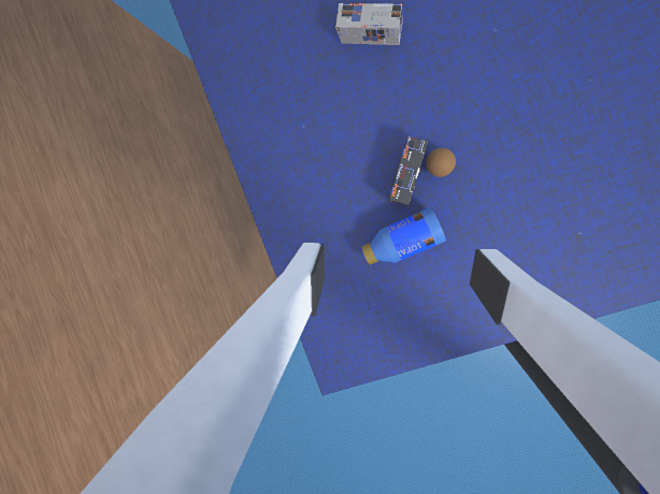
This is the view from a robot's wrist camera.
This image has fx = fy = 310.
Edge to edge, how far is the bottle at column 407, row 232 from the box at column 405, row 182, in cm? approximately 1.4 cm
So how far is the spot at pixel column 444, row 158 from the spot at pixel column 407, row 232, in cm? approximately 11.1 cm
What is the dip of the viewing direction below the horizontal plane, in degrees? approximately 75 degrees
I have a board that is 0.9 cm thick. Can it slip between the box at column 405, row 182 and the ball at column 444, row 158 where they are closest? no
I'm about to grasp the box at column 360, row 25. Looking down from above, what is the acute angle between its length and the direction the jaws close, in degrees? approximately 7 degrees
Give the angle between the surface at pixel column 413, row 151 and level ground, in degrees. approximately 0 degrees
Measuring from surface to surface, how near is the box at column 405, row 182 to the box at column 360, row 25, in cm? approximately 14.6 cm
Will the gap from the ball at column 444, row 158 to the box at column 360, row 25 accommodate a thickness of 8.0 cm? yes
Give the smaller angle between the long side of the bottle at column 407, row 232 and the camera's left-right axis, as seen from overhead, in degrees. approximately 25 degrees
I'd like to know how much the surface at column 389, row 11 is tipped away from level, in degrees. approximately 0 degrees
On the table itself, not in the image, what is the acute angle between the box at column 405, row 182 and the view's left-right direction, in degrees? approximately 74 degrees
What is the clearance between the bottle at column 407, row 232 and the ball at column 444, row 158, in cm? approximately 4.4 cm
